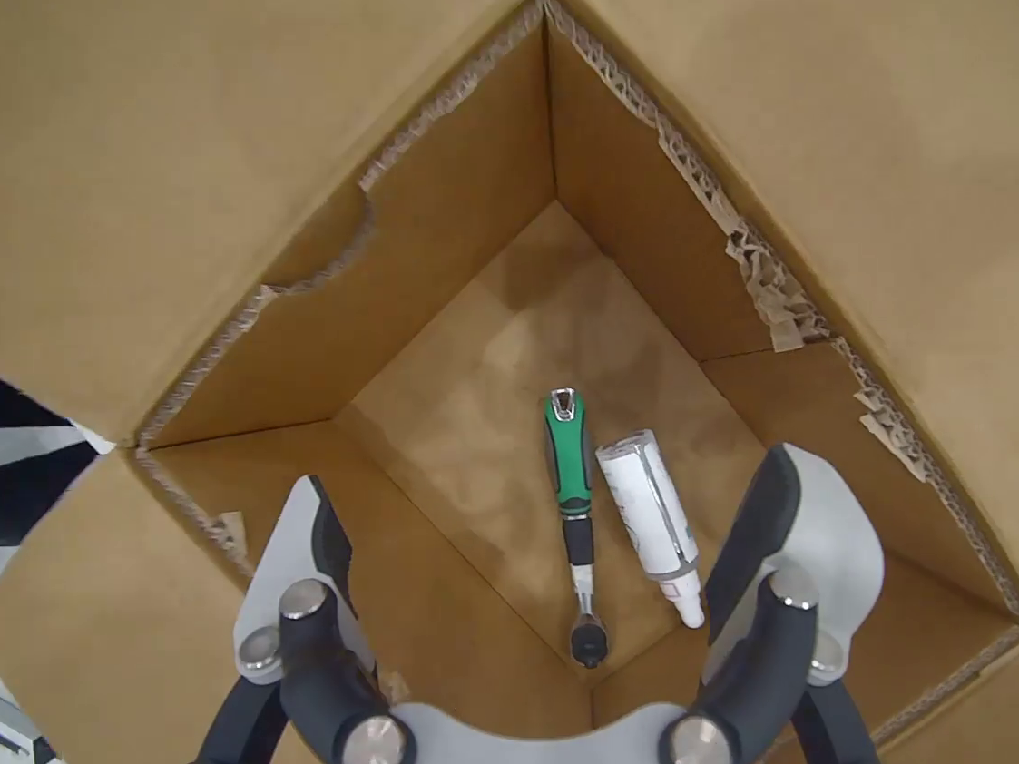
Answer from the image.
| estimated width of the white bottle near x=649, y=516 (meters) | 0.037 |
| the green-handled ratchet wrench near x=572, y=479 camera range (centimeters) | 29.0 |
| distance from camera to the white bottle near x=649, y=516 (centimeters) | 27.3 |
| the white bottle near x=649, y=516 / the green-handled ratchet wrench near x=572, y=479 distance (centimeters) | 5.5 |
